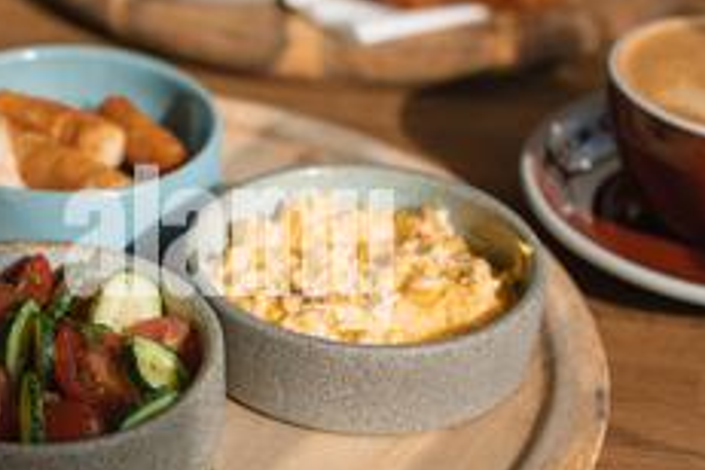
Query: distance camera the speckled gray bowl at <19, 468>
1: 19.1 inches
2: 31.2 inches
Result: 2
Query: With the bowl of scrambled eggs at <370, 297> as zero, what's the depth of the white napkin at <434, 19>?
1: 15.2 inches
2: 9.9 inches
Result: 2
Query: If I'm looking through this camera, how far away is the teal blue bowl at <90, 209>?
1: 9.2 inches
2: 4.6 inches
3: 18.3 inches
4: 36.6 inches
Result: 4
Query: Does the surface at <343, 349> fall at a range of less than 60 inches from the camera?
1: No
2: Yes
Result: 2
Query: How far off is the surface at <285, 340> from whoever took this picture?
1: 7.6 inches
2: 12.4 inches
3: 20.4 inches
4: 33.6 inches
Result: 4
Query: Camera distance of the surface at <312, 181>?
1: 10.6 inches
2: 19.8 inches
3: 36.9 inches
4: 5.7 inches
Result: 3
